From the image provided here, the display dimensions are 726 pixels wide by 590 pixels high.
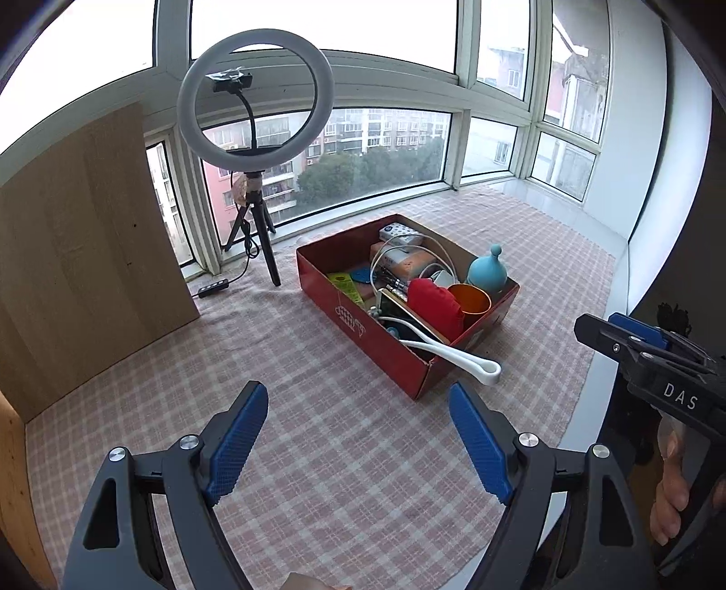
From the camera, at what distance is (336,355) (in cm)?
41.9

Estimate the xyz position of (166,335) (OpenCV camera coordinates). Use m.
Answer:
(-0.358, 0.052, 0.429)

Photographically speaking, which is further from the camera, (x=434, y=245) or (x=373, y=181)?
(x=373, y=181)

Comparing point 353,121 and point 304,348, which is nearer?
point 304,348

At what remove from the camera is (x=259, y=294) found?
1.680 ft

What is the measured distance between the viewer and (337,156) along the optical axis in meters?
0.663

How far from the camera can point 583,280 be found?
0.595 metres

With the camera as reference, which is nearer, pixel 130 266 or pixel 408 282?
pixel 130 266

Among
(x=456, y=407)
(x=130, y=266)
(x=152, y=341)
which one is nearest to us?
(x=456, y=407)

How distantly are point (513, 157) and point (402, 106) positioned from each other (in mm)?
1022

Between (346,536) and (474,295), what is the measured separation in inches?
14.95

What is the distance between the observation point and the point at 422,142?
2.671 feet

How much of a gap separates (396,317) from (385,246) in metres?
0.197

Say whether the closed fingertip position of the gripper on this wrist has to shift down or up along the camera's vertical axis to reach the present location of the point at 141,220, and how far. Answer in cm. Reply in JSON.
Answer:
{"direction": "up", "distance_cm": 17.3}

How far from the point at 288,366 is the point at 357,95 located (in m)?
0.593

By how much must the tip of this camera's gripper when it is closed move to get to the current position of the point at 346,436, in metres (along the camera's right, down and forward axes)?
(-0.015, 0.128, 0.194)

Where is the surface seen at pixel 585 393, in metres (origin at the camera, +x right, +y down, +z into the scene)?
(0.399, 0.152, 0.351)

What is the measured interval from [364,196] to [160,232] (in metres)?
0.603

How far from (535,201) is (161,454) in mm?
1414

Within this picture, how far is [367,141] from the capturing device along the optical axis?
2.254 feet

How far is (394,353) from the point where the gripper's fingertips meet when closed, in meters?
0.222

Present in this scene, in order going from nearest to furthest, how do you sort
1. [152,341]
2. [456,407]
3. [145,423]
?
[456,407] → [145,423] → [152,341]

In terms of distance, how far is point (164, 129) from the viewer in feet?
1.037

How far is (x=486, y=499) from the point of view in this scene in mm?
254

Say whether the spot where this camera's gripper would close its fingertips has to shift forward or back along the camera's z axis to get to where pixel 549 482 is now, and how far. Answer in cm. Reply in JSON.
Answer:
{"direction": "back", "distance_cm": 7.8}

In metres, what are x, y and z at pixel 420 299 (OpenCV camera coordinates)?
(0.085, -0.011, 0.377)

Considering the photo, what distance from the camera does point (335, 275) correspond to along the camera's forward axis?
53.6 cm
